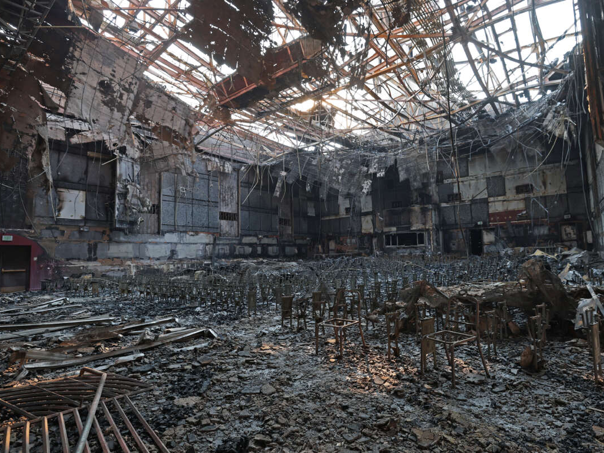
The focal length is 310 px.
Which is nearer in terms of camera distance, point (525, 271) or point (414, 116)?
point (525, 271)

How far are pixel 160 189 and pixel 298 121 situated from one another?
13196 millimetres

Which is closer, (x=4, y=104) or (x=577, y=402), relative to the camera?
(x=577, y=402)

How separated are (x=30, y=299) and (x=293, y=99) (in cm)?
1249

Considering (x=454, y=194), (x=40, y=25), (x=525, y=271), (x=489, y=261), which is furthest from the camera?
(x=454, y=194)

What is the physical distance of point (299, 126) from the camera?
14.7m

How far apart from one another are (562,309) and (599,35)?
5029 mm

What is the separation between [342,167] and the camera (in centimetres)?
2379

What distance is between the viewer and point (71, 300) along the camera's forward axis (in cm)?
1148

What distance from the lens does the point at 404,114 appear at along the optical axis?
1655 cm

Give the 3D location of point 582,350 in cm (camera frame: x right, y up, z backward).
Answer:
(418, -184, -454)

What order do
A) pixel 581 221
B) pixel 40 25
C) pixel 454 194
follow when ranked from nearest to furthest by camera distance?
pixel 40 25 < pixel 581 221 < pixel 454 194

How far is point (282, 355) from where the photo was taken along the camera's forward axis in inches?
199

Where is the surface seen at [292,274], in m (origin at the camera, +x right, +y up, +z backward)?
(-0.43, -2.28, -14.84)

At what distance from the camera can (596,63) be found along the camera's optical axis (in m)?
5.29

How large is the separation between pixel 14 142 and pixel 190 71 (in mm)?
4522

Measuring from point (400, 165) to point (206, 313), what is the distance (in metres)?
20.0

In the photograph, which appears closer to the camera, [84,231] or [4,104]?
[4,104]

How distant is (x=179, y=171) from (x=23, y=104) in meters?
11.6

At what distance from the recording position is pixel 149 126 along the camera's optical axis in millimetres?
7744

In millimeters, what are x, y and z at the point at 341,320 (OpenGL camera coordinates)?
(629, -1465, -4889)

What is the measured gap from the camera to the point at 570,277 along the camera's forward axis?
853cm

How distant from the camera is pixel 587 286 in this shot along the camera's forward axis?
5.51 meters
